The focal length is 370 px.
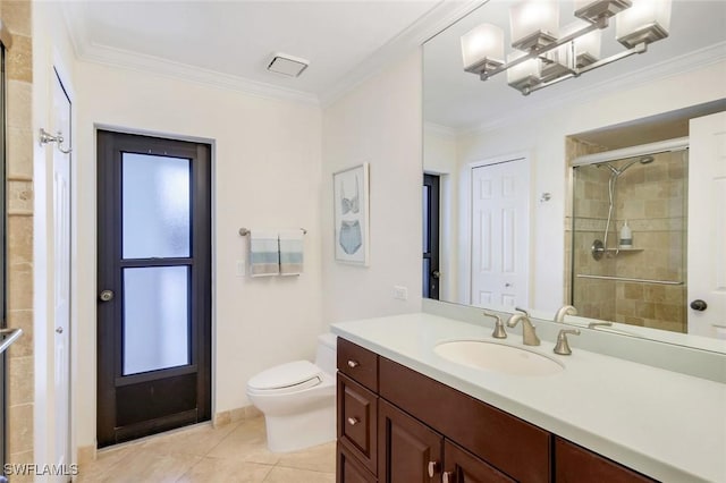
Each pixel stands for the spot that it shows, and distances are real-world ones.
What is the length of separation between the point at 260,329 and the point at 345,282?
0.72 meters

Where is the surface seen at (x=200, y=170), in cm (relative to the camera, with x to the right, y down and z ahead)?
(-115, -50, 261)

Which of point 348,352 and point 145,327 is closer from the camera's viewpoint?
point 348,352

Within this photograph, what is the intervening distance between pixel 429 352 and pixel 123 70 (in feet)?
7.99

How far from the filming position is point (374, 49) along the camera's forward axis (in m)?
2.20

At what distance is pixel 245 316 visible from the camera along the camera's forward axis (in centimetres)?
267

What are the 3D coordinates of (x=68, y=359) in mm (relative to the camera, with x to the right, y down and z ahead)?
(-1549, 624, 1942)

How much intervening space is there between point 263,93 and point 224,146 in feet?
1.66

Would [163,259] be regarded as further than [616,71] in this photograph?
Yes

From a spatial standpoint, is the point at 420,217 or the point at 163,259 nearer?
the point at 420,217

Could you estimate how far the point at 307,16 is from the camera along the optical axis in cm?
187

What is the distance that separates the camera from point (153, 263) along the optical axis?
2.45 metres

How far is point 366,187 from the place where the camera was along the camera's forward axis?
241cm

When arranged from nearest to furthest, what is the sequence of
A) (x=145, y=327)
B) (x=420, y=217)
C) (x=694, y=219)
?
1. (x=694, y=219)
2. (x=420, y=217)
3. (x=145, y=327)

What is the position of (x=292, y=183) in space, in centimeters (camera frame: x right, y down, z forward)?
(-55, -45, 287)

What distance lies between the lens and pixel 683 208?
1127mm

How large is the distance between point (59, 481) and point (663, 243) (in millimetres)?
2685

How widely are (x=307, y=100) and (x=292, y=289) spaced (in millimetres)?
1484

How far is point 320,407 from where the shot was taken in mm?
2354

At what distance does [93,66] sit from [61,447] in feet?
6.82

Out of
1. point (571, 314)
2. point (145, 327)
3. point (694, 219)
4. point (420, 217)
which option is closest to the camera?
point (694, 219)

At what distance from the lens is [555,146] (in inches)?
58.8

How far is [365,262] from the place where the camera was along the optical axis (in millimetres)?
2438
